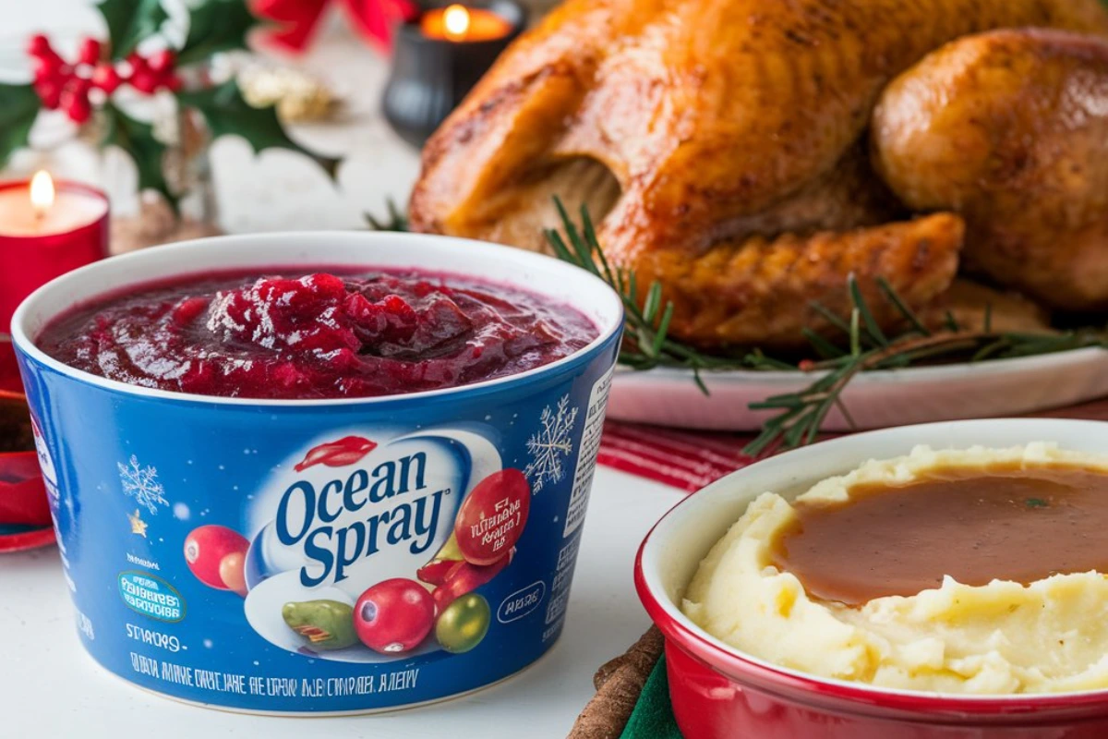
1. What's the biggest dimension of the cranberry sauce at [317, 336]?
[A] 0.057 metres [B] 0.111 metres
[B] 0.111 metres
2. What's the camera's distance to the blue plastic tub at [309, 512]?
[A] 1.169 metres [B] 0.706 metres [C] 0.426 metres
[C] 0.426 metres
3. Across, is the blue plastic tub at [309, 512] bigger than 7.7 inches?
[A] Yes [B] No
[B] No
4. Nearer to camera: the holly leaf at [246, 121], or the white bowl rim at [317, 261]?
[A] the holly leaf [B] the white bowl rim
[B] the white bowl rim
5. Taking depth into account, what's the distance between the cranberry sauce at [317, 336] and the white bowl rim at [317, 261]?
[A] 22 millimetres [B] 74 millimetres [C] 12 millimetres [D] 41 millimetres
[B] 74 millimetres
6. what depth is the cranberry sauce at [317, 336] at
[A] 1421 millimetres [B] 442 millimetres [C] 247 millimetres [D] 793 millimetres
[B] 442 millimetres
